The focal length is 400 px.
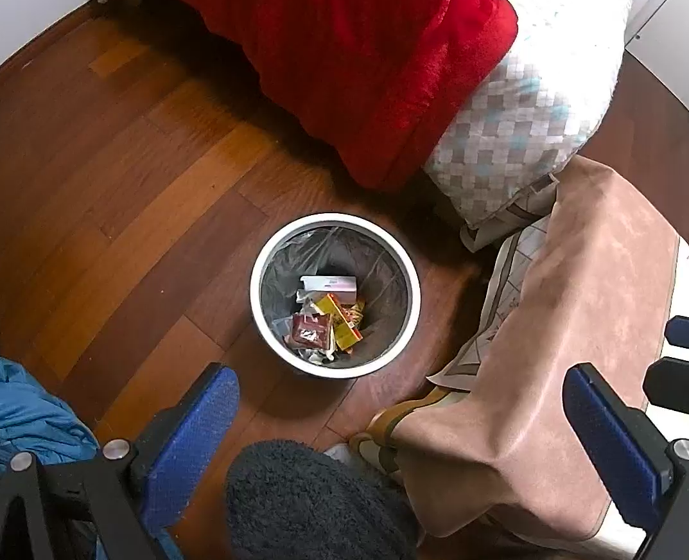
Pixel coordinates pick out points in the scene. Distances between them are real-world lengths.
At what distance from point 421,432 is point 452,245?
1.999ft

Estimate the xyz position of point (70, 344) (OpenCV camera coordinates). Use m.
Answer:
(-0.599, 0.148, 0.696)

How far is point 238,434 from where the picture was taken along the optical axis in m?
0.72

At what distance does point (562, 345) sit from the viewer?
0.42m

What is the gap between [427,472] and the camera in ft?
1.51

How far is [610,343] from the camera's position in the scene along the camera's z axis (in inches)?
16.85

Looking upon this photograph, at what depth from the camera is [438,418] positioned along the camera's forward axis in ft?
1.48

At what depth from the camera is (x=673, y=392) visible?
0.319 ft

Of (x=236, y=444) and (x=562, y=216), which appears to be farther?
(x=236, y=444)

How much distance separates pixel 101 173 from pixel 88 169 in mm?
45

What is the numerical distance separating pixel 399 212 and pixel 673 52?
7.642ft

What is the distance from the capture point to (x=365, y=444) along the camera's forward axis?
669 mm

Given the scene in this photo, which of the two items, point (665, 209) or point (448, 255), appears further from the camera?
point (665, 209)

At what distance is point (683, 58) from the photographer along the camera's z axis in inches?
58.01

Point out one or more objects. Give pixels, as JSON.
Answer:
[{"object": "bin", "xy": [266, 322]}]

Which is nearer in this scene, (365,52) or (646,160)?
(365,52)

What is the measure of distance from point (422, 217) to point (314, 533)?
801 mm

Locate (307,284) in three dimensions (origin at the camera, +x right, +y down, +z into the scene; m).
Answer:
(-0.067, 0.008, 0.724)
